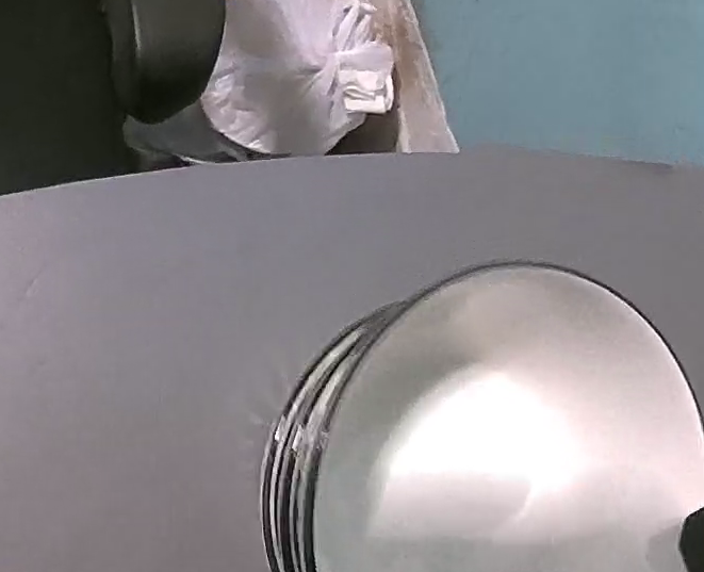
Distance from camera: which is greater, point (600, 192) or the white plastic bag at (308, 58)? The white plastic bag at (308, 58)
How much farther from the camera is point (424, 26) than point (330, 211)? 37.9 cm
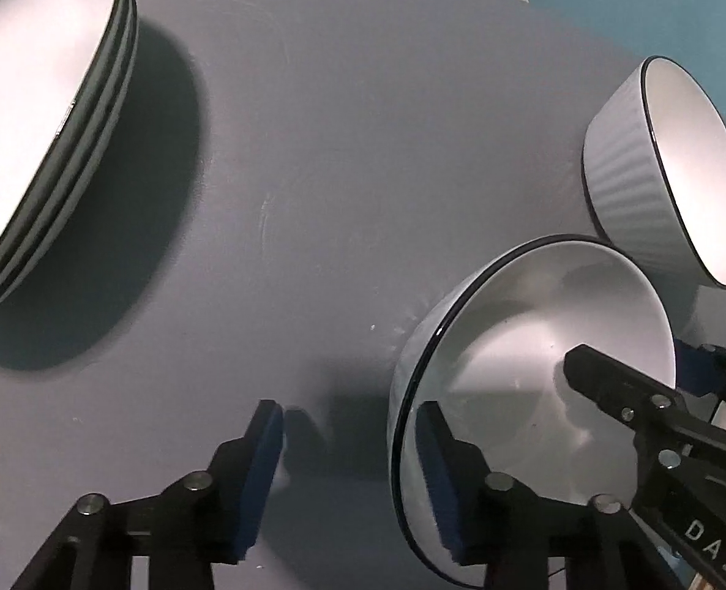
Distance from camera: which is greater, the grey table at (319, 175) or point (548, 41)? Point (548, 41)
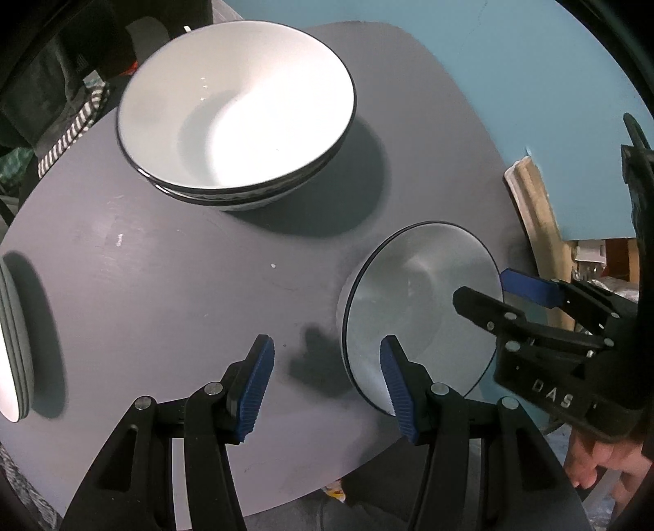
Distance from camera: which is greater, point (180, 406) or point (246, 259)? Point (246, 259)
